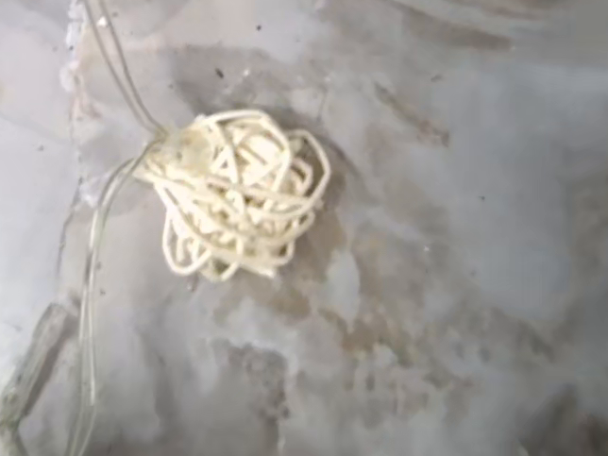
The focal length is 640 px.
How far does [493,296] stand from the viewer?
139 millimetres

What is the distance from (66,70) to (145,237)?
0.04 meters

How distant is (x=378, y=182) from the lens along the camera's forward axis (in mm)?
138

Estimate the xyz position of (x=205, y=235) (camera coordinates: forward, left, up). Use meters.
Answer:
(0.133, 0.021, -0.001)

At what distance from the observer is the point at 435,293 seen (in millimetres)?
138

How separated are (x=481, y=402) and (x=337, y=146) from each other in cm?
5.4

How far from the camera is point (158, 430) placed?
12.9cm

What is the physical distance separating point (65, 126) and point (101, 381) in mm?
51

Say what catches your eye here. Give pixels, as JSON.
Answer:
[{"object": "string light", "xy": [232, 195]}]

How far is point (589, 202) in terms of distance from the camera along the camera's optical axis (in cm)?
14.3

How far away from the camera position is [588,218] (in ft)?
0.47

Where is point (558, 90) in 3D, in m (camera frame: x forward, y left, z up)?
(0.145, -0.051, 0.028)

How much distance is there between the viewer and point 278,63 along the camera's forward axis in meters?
0.14

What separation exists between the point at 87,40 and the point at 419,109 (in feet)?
0.24

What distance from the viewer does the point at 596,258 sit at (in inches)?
5.62
